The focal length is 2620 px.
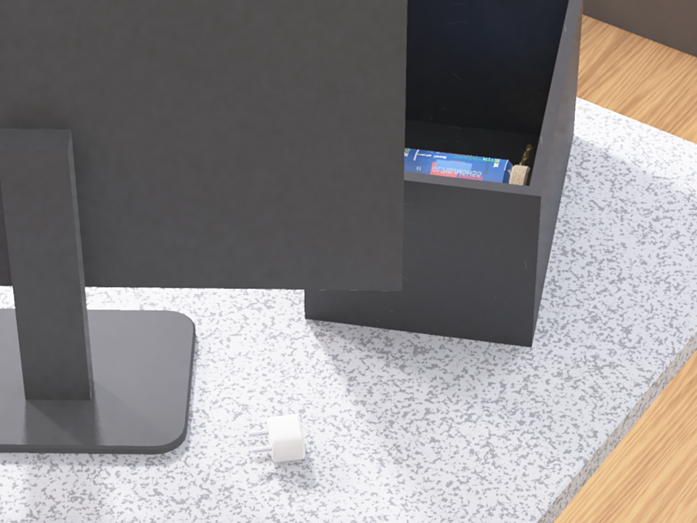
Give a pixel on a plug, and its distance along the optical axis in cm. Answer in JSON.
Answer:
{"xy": [282, 438], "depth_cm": 214.1}

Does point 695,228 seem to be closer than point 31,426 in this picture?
No

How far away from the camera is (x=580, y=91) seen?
149.35 inches

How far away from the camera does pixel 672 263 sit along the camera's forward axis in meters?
2.34

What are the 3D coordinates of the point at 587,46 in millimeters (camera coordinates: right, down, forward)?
(354, -319, 3876)

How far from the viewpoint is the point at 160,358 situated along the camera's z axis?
2234 mm

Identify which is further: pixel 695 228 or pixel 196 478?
pixel 695 228

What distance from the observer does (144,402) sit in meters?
2.19

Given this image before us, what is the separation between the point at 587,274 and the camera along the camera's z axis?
233.1 cm

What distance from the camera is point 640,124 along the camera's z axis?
98.10 inches

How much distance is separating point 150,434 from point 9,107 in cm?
31.3

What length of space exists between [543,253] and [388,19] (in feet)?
1.22

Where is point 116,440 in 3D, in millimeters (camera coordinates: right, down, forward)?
(-191, 148, 2160)

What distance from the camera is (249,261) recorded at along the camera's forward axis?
6.972 ft

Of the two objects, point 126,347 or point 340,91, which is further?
point 126,347

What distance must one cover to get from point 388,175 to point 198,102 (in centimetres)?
16.3

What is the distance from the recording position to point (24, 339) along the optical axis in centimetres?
215.1

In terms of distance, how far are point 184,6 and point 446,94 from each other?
0.55 metres
